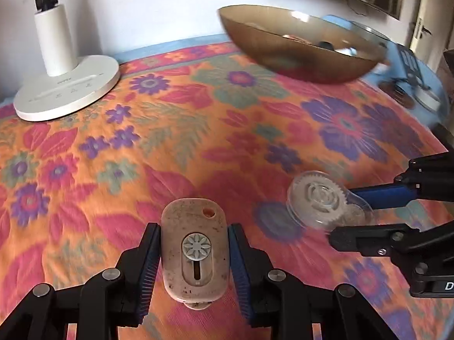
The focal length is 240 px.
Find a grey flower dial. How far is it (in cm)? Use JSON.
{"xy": [194, 254], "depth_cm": 10.6}
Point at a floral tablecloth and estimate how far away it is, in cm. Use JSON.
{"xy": [156, 150], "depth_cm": 19.7}
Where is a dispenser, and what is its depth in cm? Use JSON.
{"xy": [325, 201], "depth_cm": 14.3}
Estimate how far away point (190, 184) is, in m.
0.17
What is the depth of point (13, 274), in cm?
11.7
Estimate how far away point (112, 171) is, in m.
0.18
